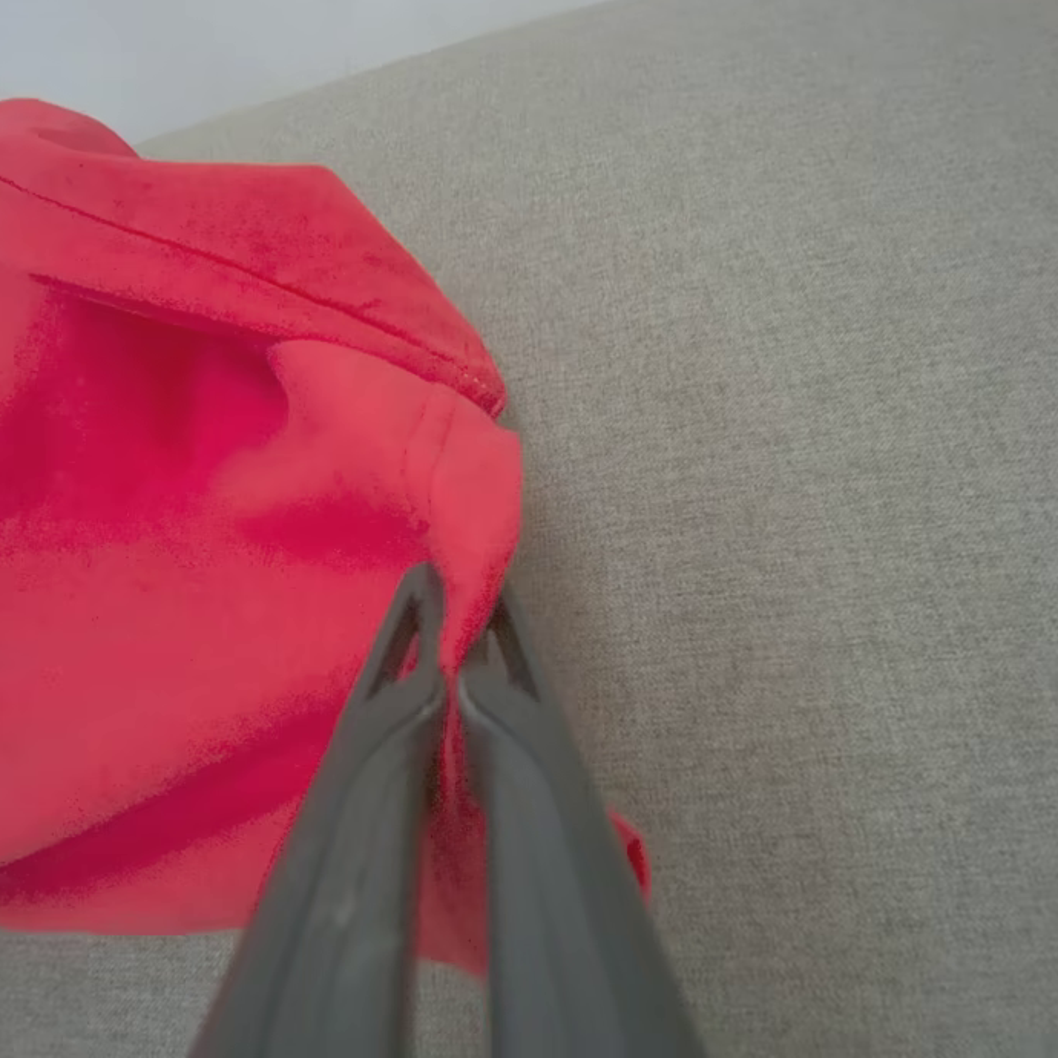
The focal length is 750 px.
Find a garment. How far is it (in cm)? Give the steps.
Position in the image: (36, 569)
Endpoints: (3, 927), (18, 99)
Apparent span = sqrt((18 - 3)^2 + (927 - 99)^2) = 828 px
Actual span: about 21.2 cm
Distance from the camera = focal length * actual span / apparent span = 750 * 21.2 / 828 = 19.2 cm
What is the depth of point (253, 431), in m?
0.200
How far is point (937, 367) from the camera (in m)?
0.181
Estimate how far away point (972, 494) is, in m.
0.163
